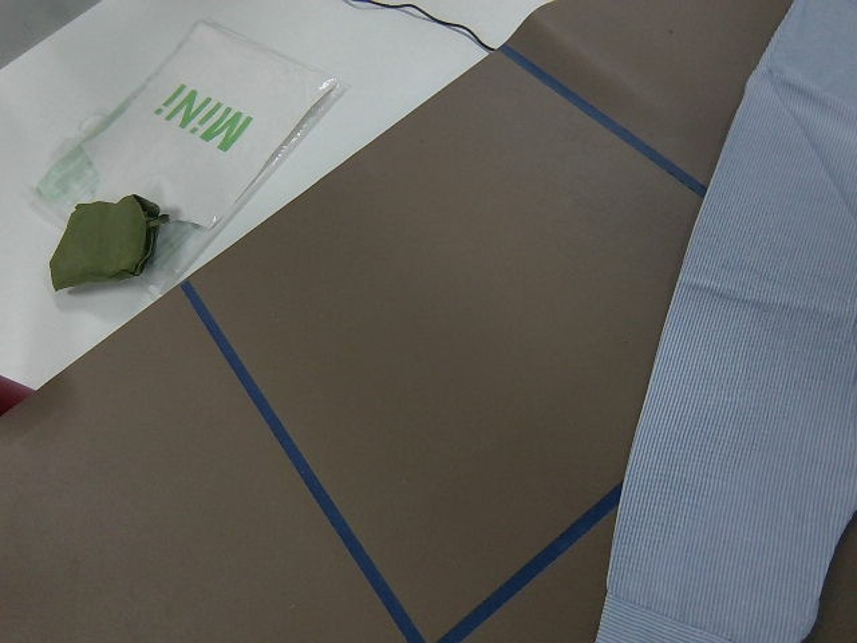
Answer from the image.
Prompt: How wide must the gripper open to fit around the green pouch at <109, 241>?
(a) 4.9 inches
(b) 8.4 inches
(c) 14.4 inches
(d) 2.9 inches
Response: (a) 4.9 inches

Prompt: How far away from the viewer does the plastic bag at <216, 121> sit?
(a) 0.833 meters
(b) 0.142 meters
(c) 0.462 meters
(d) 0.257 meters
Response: (a) 0.833 meters

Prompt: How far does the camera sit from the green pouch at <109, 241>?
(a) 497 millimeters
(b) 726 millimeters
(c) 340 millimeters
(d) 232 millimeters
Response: (b) 726 millimeters

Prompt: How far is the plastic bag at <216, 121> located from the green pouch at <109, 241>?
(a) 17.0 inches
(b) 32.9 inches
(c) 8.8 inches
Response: (c) 8.8 inches

